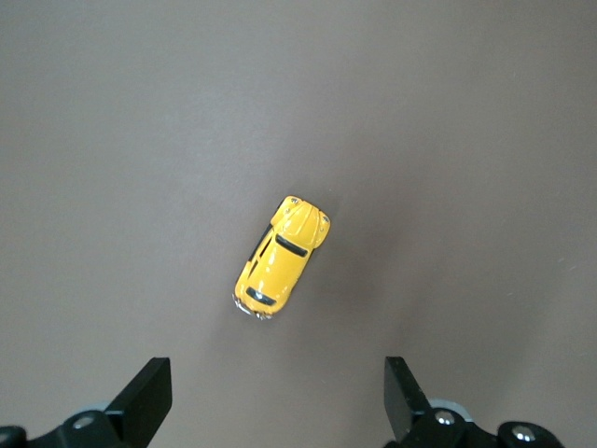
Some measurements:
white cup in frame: N.
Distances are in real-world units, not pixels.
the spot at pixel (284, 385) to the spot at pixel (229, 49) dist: 301mm.
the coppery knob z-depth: No coppery knob visible.
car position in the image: (281, 256)
